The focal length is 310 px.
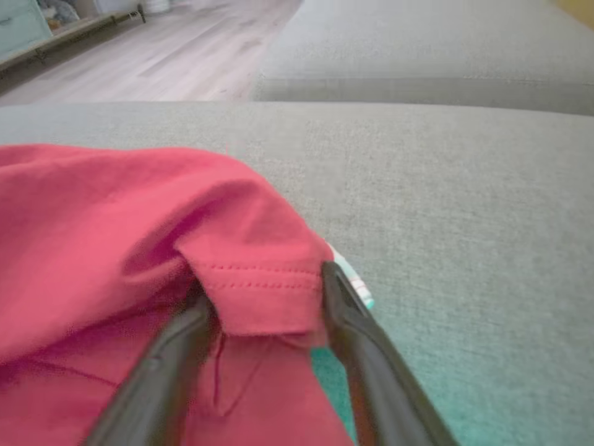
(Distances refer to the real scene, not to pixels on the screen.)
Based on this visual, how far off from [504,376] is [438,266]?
0.05 metres

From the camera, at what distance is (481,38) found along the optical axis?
455 millimetres

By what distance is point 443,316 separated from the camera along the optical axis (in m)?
0.12

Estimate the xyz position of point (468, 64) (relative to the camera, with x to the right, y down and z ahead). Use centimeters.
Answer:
(22.0, -20.5, 42.7)

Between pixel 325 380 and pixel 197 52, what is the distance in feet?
6.72

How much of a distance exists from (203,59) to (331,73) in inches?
58.77

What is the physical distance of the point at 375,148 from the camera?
21.2 centimetres

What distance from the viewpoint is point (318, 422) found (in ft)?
0.29

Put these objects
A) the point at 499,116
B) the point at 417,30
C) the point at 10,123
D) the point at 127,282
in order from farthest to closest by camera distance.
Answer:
the point at 417,30 > the point at 10,123 > the point at 499,116 > the point at 127,282

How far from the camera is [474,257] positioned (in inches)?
5.47

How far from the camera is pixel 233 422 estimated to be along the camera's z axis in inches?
3.33

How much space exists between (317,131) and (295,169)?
5.7cm

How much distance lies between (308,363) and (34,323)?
8.5 cm

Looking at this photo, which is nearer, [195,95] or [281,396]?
[281,396]

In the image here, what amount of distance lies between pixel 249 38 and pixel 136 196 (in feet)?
6.91

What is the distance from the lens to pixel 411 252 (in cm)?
14.2

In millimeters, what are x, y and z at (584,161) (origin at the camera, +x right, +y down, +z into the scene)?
(173, -37, 197)

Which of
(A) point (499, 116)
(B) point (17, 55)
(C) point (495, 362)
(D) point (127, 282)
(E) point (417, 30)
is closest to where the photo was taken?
(D) point (127, 282)

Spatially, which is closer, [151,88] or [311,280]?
[311,280]

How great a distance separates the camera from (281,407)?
89mm

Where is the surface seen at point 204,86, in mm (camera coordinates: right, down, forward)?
(-415, -609, 1374)

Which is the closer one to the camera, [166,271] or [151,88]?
[166,271]

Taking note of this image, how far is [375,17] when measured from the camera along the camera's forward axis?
533mm
